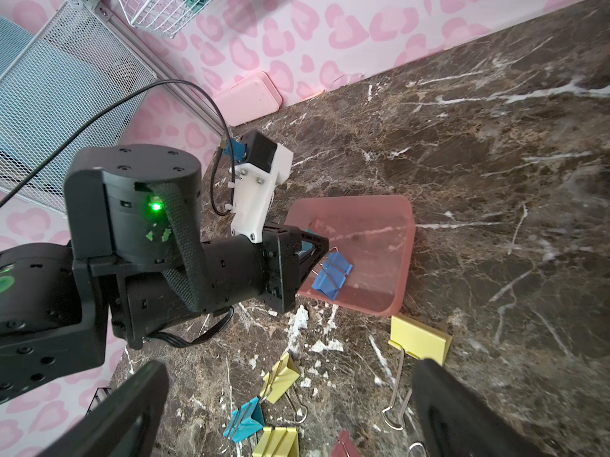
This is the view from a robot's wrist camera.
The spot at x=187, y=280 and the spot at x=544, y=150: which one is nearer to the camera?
spot at x=187, y=280
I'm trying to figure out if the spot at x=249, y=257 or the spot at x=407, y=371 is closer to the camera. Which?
spot at x=249, y=257
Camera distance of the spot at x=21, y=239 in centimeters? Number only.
47.4
